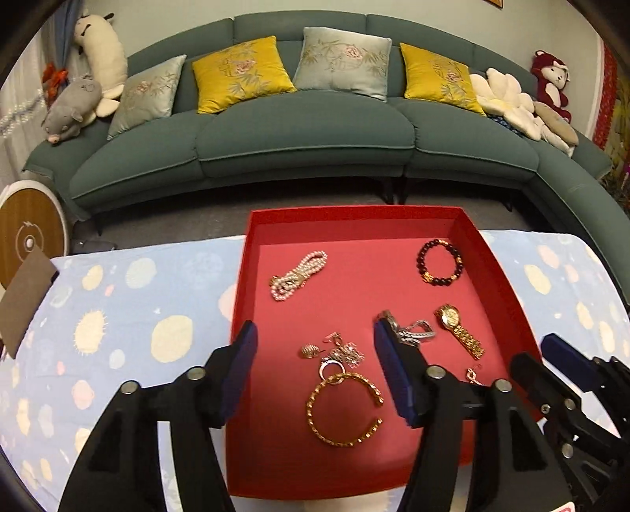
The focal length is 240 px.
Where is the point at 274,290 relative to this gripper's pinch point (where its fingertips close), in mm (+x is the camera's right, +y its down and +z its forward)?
(-37, -12, 85)

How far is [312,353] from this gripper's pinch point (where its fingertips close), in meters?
0.07

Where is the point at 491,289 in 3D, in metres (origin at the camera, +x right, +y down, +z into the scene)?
(0.177, 0.025, 0.200)

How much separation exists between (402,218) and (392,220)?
0.038 ft

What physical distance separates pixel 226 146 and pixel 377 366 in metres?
0.72

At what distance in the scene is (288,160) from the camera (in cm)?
68.8

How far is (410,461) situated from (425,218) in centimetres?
24.3

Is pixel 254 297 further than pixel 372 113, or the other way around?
pixel 372 113

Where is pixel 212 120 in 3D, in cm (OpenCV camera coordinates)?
(-36.8, -51.0, 69.8)

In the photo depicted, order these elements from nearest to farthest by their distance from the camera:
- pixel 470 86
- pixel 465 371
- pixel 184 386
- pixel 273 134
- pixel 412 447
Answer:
pixel 184 386 < pixel 412 447 < pixel 465 371 < pixel 273 134 < pixel 470 86

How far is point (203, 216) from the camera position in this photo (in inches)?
37.05

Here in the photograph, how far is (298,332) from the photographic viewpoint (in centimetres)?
20.4

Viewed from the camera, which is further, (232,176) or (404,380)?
(232,176)

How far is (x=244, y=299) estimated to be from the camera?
0.622ft

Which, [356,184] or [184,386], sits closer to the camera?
[184,386]

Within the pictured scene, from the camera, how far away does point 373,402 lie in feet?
0.54

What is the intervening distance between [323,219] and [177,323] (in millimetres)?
183

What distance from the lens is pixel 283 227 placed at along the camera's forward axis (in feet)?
0.83

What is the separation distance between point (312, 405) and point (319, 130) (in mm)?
701

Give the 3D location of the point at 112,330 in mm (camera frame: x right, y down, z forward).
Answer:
(-228, 73, 195)

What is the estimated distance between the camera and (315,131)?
648 millimetres

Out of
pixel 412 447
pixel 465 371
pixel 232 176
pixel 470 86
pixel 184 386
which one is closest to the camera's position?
pixel 184 386

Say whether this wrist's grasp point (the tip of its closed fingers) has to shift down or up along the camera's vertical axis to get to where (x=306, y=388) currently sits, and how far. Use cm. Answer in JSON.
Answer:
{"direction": "down", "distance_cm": 6.1}

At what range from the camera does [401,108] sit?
75.3 cm

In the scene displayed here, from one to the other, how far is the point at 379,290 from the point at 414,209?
97 mm

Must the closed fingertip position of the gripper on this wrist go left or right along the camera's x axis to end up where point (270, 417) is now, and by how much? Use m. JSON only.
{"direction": "left", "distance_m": 0.035}

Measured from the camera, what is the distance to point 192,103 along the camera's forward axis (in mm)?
863
